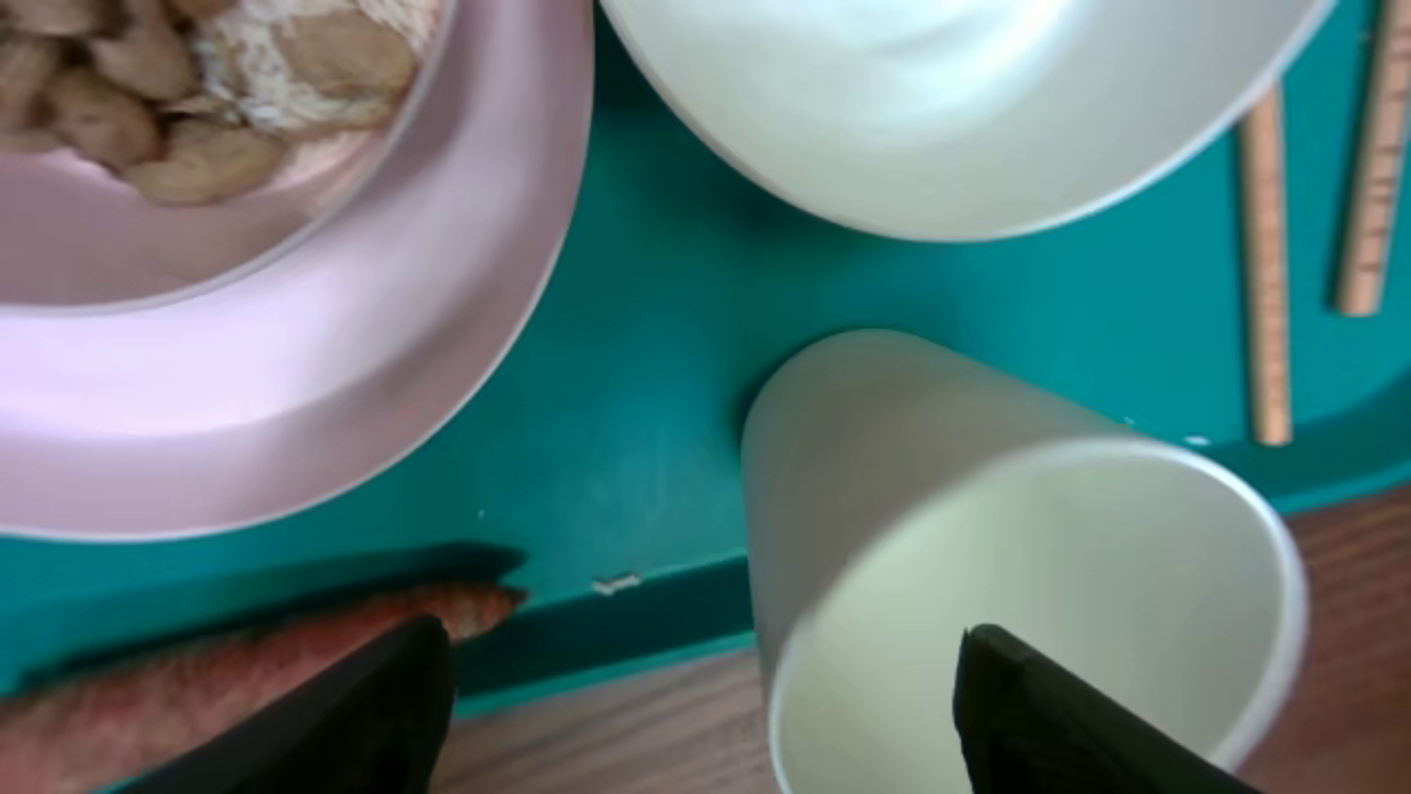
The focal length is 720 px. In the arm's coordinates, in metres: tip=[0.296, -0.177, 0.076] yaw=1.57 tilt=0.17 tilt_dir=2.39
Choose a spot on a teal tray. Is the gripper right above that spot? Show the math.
Teal tray: at (642, 473)
Where the gripper would land: (667, 433)
Gap right in the picture ≈ -0.006 m
Gap up in the picture ≈ -0.010 m
Picture right, in the arm's axes = (cos(yaw), sin(yaw)) = (cos(1.57), sin(1.57)) = (0.001, 1.000)
Picture up, in the arm's axes = (-sin(yaw), cos(yaw)) = (-1.000, 0.001)
Move = gap right × picture right + gap up × picture up = -0.006 × (0.001, 1.000) + (-0.010) × (-1.000, 0.001) = (0.010, -0.006) m
New position = tip + move = (0.296, -0.177) + (0.010, -0.006) = (0.306, -0.183) m
Distance to move = √(0.010² + (-0.006)²) = 0.012 m
Lined up (within 0.02 m)? 0.012 < 0.02, so yes
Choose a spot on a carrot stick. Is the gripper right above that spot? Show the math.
Carrot stick: at (223, 682)
Where the gripper would land: (667, 433)
Gap right in the picture ≈ -0.100 m
Gap up in the picture ≈ -0.048 m
Picture right, in the arm's axes = (cos(yaw), sin(yaw)) = (cos(1.57), sin(1.57)) = (0.001, 1.000)
Picture up, in the arm's axes = (-sin(yaw), cos(yaw)) = (-1.000, 0.001)
Move = gap right × picture right + gap up × picture up = -0.100 × (0.001, 1.000) + (-0.048) × (-1.000, 0.001) = (0.048, -0.100) m
New position = tip + move = (0.296, -0.177) + (0.048, -0.100) = (0.344, -0.277) m
Distance to move = √(0.048² + (-0.100)²) = 0.111 m
Lined up (within 0.02 m)? 0.111 ≥ 0.02, so no
